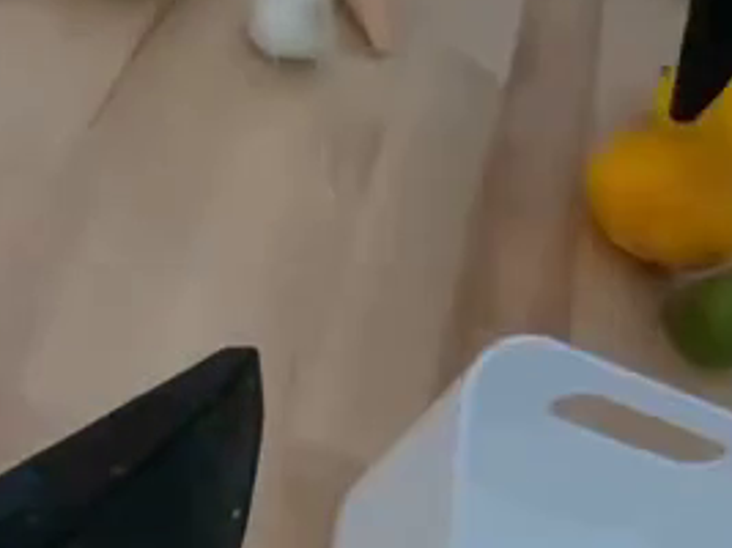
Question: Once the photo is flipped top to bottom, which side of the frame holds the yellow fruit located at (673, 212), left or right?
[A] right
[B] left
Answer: A

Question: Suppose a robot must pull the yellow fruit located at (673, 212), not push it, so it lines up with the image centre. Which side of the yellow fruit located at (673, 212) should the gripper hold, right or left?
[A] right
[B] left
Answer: B

